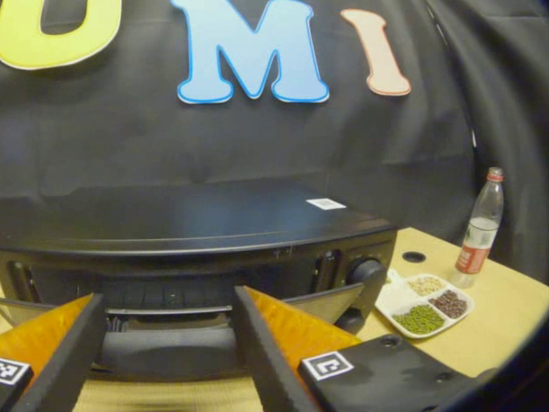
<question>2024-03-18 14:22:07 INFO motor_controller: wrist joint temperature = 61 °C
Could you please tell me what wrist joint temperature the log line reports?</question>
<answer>The log line reports a wrist joint temperature of 61 °C.</answer>
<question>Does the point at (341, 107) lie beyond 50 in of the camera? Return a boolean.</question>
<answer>false</answer>
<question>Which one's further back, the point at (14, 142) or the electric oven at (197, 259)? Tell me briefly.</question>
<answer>I'd go with the point at (14, 142).</answer>
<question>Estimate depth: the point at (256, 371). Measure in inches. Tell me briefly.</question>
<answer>I'd estimate 3.9 in.</answer>
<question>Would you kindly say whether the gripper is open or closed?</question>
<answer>The gripper is open.</answer>
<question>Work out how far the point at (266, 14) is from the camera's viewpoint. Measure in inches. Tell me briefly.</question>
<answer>The point at (266, 14) sits about 21.6 in away.</answer>
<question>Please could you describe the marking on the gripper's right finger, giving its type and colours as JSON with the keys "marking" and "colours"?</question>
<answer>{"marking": "square fiducial tag", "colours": ["black", "white"]}</answer>
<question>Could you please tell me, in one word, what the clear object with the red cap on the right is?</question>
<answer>Bottle</answer>
